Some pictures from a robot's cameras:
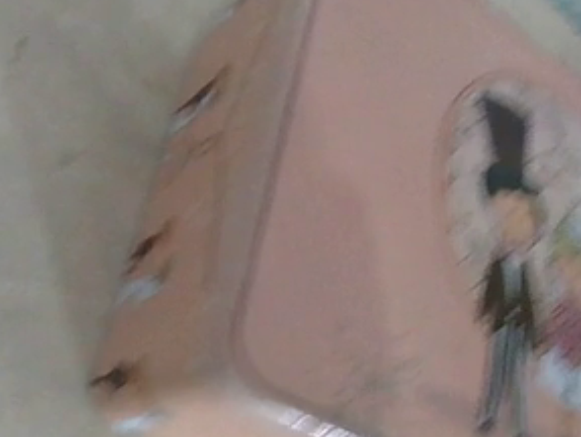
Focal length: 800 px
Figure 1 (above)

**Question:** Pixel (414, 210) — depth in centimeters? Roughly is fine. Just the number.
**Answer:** 25

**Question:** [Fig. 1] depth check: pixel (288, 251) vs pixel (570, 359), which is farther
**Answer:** pixel (570, 359)

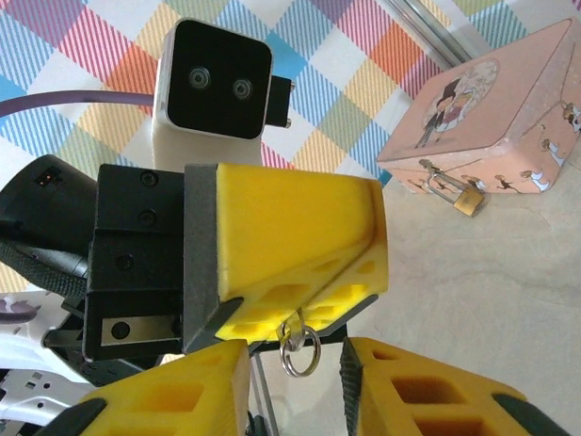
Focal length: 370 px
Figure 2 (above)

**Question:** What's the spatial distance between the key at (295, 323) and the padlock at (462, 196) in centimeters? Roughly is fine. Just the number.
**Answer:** 43

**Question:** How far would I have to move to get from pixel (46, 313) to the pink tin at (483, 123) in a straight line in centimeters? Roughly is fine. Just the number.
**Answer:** 46

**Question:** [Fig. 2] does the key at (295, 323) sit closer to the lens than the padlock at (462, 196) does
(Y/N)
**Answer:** Y.

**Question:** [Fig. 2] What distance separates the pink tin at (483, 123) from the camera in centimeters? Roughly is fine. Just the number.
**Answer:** 41

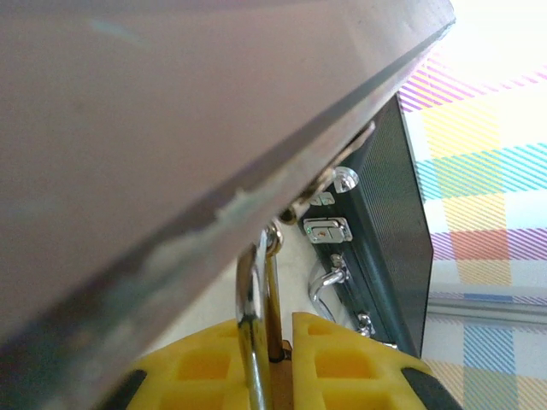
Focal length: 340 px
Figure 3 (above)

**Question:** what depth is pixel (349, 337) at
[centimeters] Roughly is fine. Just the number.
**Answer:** 8

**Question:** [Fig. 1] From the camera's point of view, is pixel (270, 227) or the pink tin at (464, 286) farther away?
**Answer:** pink tin at (464, 286)

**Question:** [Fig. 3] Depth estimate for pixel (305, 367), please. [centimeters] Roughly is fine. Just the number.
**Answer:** 6

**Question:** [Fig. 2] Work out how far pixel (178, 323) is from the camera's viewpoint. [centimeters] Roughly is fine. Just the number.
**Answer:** 13

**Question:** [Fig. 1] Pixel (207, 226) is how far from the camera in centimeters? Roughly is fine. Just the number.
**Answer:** 24

